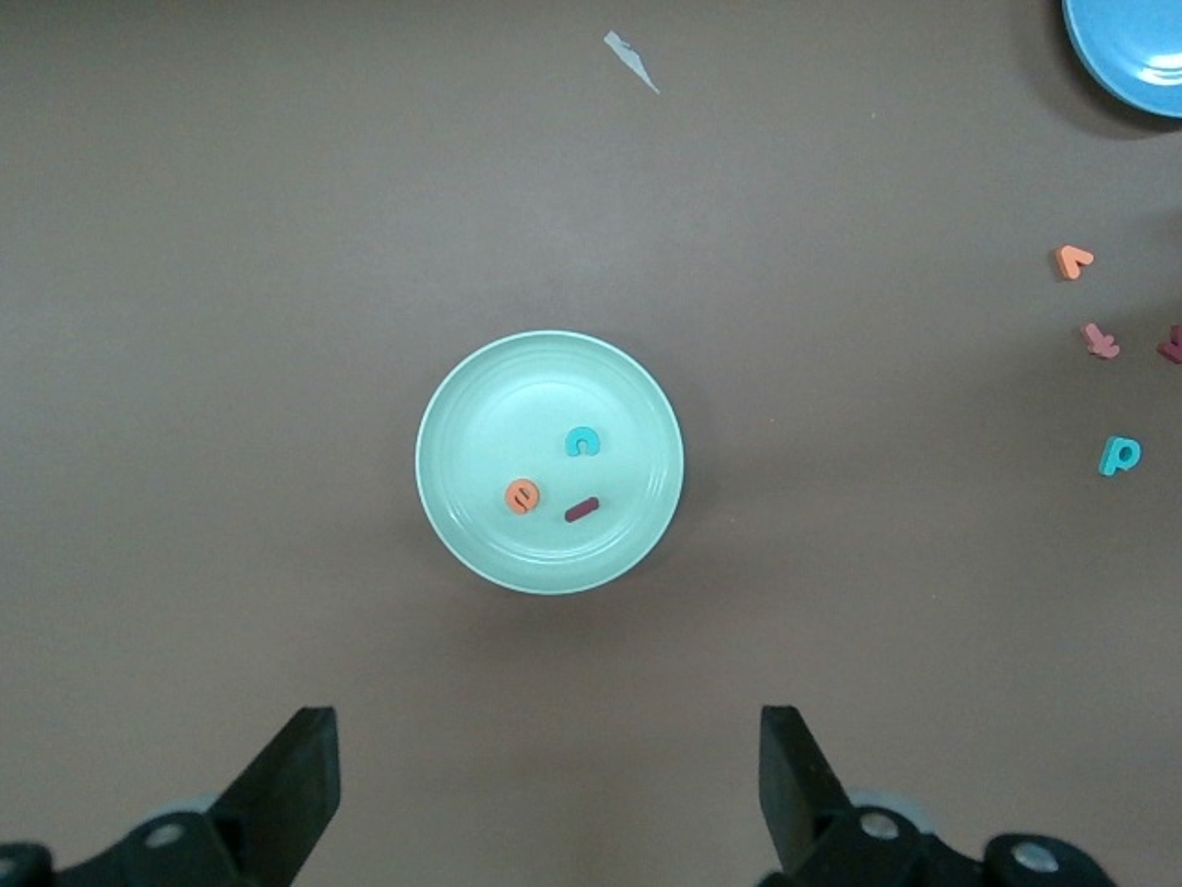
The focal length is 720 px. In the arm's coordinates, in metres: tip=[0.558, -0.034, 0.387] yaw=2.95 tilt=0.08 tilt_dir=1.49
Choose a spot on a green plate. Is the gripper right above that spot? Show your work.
Green plate: at (499, 420)
Going straight down, the gripper lands at: (578, 447)
Error right in the picture ≈ -0.058 m
Error up in the picture ≈ 0.022 m
Picture right, in the arm's axes = (cos(yaw), sin(yaw)) = (cos(2.95), sin(2.95)) = (-0.982, 0.190)
Picture up, in the arm's axes = (-sin(yaw), cos(yaw)) = (-0.190, -0.982)
Move = error right × picture right + error up × picture up = -0.058 × (-0.982, 0.190) + 0.022 × (-0.190, -0.982) = (0.053, -0.033) m
New position = tip + move = (0.558, -0.034) + (0.053, -0.033) = (0.611, -0.067) m
Distance to move = √(0.053² + (-0.033)²) = 0.062 m
Lined up (within 0.02 m)? 0.062 ≥ 0.02, so no
